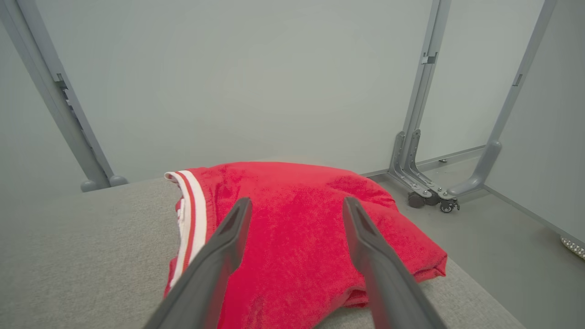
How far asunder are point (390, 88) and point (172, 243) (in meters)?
0.808

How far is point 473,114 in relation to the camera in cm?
92.2

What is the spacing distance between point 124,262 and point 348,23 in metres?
0.734

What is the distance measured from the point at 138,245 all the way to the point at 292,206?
0.170 metres

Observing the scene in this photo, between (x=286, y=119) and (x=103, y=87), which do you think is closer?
(x=103, y=87)

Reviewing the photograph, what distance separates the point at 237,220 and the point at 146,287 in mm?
155

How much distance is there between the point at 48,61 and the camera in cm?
46.0

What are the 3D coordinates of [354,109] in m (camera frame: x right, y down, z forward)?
(0.218, -0.244, 0.763)

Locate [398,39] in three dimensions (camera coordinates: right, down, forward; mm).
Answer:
(335, -443, 689)

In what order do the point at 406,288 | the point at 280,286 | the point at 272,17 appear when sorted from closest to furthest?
the point at 406,288, the point at 280,286, the point at 272,17

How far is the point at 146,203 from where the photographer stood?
0.973 ft

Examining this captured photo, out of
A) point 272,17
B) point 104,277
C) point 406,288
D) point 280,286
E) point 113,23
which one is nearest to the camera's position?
point 406,288

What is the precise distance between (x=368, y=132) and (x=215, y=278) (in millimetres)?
850

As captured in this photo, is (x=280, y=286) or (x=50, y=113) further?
(x=50, y=113)

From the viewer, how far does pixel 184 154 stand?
65.4 cm

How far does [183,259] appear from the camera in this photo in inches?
5.76

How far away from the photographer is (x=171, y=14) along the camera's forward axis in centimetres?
49.3

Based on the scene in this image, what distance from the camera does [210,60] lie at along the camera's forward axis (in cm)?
56.1

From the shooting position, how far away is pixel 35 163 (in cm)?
53.9

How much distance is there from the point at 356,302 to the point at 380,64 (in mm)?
756

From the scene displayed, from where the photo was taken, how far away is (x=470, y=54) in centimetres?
77.0

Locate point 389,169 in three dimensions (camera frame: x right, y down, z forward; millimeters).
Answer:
(424, -54, 962)

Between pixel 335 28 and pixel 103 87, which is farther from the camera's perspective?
pixel 335 28
